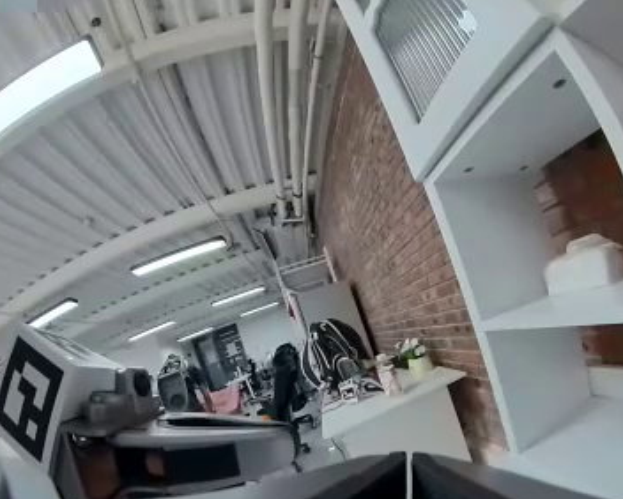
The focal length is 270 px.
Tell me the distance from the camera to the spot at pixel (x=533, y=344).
306 mm
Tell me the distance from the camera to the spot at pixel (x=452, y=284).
892 mm
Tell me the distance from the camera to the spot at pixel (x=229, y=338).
4179 mm
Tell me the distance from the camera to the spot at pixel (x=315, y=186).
3273 mm
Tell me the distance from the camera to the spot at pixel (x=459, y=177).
384 mm
